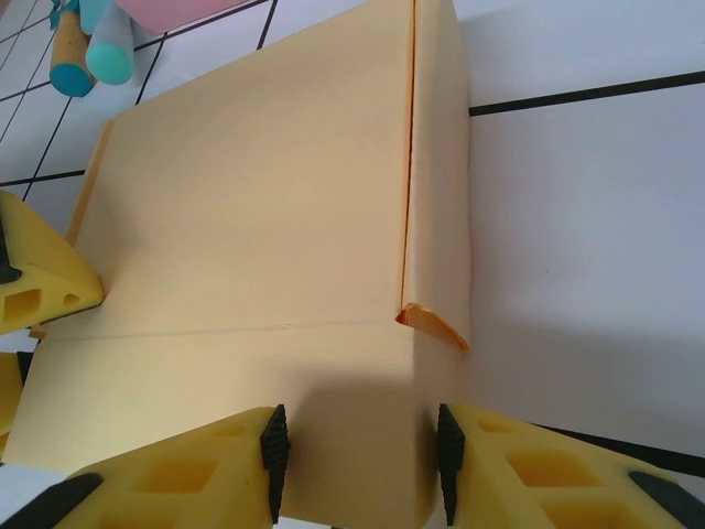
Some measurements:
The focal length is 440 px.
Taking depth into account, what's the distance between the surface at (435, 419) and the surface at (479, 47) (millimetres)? 134
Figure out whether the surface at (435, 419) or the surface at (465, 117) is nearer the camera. surface at (435, 419)
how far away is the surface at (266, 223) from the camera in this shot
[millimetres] 115
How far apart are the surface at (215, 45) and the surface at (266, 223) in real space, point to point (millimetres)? 191
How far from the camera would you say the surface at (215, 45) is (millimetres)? 253
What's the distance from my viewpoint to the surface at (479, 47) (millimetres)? 158
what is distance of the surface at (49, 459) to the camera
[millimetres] 135
